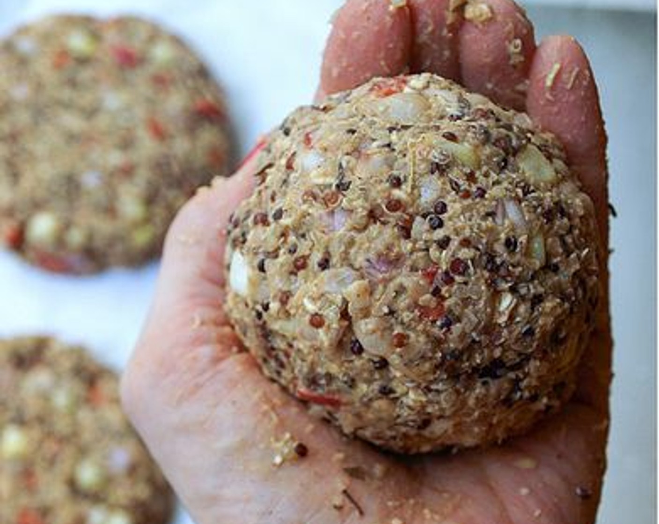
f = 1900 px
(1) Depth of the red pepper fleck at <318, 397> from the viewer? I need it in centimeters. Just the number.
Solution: 35.8
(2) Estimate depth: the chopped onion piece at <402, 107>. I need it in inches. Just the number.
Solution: 13.8
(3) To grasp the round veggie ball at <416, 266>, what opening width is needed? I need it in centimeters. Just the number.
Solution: 7.2
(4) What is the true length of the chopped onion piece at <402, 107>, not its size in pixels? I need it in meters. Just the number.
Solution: 0.011
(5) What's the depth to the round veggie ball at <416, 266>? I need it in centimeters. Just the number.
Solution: 33.7
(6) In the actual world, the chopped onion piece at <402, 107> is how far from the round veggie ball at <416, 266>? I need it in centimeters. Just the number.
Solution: 3.2
